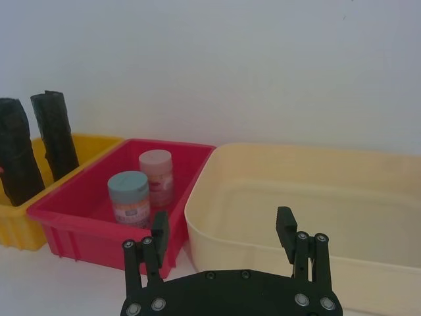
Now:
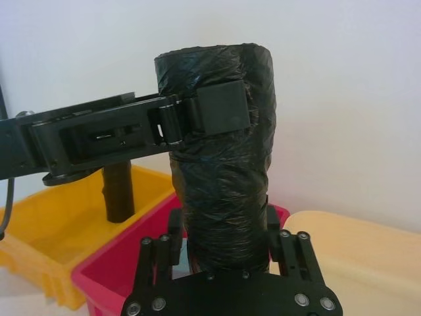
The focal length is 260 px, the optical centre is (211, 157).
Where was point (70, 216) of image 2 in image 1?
hidden
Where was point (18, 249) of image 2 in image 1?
out of view
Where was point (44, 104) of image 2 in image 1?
out of view
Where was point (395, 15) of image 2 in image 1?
out of view
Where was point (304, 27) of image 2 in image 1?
out of view
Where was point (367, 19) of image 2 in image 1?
out of view
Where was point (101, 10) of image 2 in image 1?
out of view
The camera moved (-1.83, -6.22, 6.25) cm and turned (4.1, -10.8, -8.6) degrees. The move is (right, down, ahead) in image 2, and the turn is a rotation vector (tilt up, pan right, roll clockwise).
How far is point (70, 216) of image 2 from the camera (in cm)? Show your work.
In image 1: hidden, so can't triangulate
Depth by eye ~ 43.7 cm
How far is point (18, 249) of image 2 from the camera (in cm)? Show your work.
In image 1: out of view, so can't triangulate
Depth by eye ~ 28.8 cm
